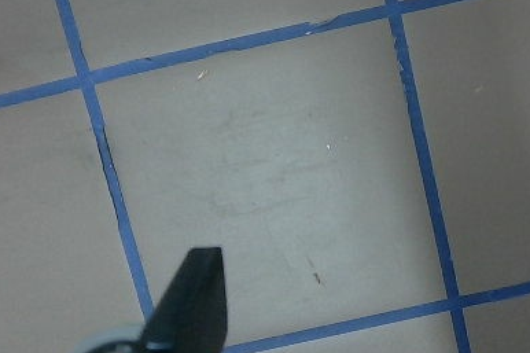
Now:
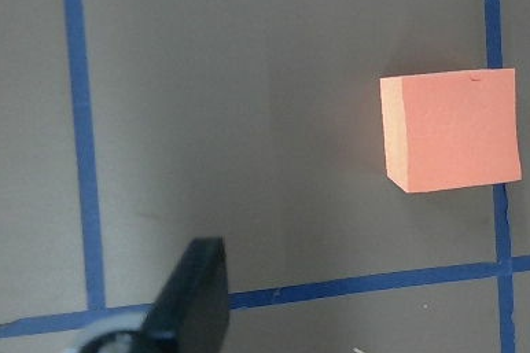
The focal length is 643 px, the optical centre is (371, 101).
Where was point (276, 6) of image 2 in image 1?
out of view
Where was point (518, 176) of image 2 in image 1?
out of view
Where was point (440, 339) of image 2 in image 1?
out of view
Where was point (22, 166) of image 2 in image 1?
out of view
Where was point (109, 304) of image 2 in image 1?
out of view
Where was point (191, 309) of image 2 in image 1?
on the gripper
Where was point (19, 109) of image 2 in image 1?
out of view
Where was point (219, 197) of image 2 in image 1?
out of view
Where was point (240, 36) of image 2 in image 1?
out of view
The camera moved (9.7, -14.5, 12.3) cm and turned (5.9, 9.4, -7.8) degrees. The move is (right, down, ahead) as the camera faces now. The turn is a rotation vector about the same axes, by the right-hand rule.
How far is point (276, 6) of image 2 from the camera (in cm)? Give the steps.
Match in image 1: out of view, so can't triangulate
Estimated depth ≈ 37.5 cm
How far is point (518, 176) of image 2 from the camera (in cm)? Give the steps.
Match in image 1: out of view, so can't triangulate
Estimated depth ≈ 34.0 cm
